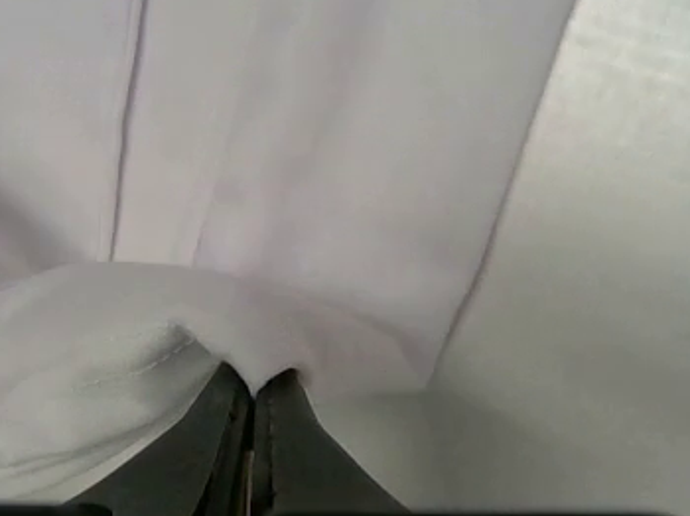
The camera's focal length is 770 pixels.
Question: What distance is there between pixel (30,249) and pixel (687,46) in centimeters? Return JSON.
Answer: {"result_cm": 21.2}

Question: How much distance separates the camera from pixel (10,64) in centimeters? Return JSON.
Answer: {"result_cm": 25.9}

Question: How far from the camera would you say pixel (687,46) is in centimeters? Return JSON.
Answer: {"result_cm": 20.1}

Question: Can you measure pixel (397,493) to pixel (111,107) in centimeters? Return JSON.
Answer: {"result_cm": 15.3}

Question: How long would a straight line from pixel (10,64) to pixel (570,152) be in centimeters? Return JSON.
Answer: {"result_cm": 18.5}

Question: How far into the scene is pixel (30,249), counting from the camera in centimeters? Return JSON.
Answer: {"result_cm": 26.4}

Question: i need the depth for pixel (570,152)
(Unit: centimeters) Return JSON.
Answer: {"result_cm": 21.1}

